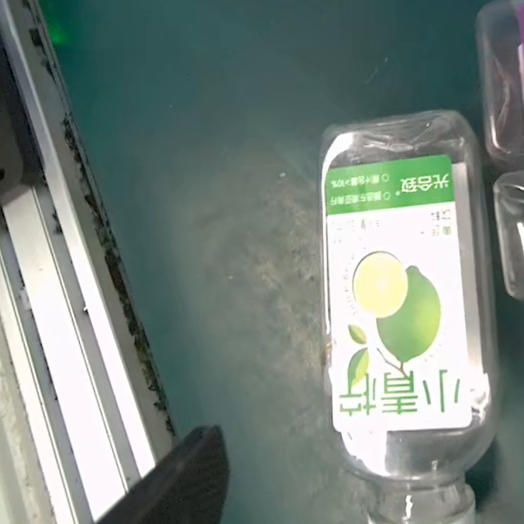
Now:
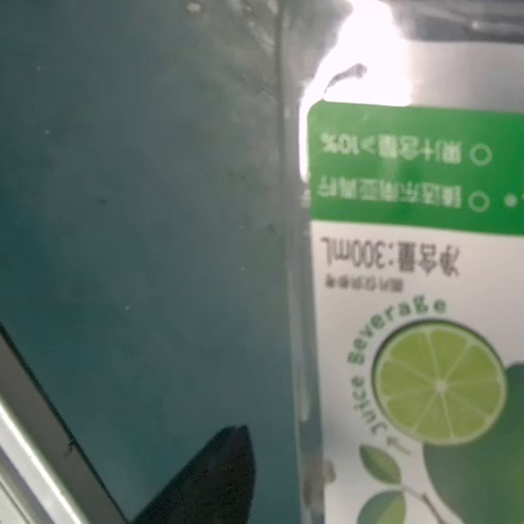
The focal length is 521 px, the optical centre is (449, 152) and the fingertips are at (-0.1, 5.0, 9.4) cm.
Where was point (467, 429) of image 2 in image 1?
[393, 306]
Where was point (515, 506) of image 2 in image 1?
[418, 343]
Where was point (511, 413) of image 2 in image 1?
[411, 292]
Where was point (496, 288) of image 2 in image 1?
[397, 231]
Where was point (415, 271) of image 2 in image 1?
[367, 230]
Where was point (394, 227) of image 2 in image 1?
[358, 213]
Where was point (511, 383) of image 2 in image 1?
[409, 276]
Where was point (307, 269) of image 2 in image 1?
[325, 238]
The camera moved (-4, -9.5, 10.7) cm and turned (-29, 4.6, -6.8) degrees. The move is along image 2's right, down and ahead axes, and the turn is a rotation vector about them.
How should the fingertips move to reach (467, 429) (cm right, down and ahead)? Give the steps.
Match in image 1: (393, 306)
Lens distortion: small
Without the rotation = (393, 306) rotated by (29, -4.6, 6.8) degrees = (349, 27)
Parallax in y = 27 - 429 = -402 px
Pixels from centre = 27 - 152 = -125 px
Depth = (focal length * move down - pixels from centre * move ahead) / parallax = (521 * (-9.5) - (-125) * 10.7) / (-402) = (-4949.5 - (-1337.5)) / (-402) = -3612 / (-402) = 9.0 cm
Right of the camera ≈ 0.3 cm
Down from the camera ≈ 4.5 cm
Offset = (right, down, depth) - fingertips = (0.3, 4.5, 9.0) - (-0.1, 5.0, 9.4) = (0.4, -0.5, -0.4) cm
Between the fingers? yes
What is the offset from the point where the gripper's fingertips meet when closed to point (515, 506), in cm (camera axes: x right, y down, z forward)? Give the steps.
Match in image 1: (418, 343)
Lens distortion: small
Without the rotation = (418, 343) rotated by (29, -4.6, 6.8) degrees = (371, 64)
Parallax in y = 64 - 506 = -442 px
Pixels from centre = 64 - 152 = -88 px
Depth = (focal length * move down - pixels from centre * move ahead) / parallax = (521 * (-9.5) - (-88) * 10.7) / (-442) = (-4949.5 - (-941.6)) / (-442) = -4007.9 / (-442) = 9.1 cm
Right of the camera ≈ 1.1 cm
Down from the camera ≈ 5.8 cm
Offset = (right, down, depth) - fingertips = (1.1, 5.8, 9.1) - (-0.1, 5.0, 9.4) = (1.2, 0.8, -0.3) cm
Between the fingers? yes
